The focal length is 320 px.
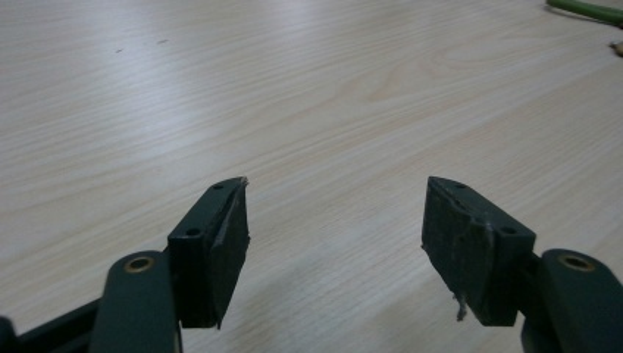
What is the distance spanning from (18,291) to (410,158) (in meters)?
0.176

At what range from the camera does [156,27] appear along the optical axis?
0.972ft

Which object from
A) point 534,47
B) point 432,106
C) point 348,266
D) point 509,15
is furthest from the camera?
point 509,15

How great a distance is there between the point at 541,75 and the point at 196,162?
0.798ft

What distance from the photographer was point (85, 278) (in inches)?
4.77

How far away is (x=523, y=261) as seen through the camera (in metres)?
0.065

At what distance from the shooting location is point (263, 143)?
176 millimetres

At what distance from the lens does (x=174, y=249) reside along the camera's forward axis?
66 mm

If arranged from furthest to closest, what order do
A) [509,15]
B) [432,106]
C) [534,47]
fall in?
[509,15], [534,47], [432,106]

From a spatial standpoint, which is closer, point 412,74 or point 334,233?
point 334,233

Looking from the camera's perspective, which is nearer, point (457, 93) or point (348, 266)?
point (348, 266)

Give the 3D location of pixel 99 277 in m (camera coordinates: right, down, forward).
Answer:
(-0.081, 0.039, 0.121)

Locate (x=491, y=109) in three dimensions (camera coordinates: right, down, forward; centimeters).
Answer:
(11.3, -4.2, 19.8)

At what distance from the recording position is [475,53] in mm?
252

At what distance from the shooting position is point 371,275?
122 mm

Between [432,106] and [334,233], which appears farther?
[432,106]

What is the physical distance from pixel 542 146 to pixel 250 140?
0.529ft

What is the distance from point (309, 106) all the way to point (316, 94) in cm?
1.5

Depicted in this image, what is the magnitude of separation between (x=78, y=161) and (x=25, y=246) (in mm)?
52

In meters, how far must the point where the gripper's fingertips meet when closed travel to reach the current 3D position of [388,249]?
0.035

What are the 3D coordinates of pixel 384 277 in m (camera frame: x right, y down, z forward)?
(0.028, 0.038, 0.121)

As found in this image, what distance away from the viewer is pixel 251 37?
0.909 ft

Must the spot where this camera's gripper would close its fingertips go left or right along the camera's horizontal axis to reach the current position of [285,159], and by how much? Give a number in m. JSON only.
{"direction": "left", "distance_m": 0.023}

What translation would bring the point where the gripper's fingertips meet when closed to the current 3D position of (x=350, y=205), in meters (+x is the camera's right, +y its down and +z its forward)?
(0.008, 0.005, 0.032)

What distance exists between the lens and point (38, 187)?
0.505ft

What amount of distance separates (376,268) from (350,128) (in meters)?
0.088

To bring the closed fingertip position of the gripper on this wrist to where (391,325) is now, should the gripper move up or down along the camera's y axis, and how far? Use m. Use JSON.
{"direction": "down", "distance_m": 0.044}
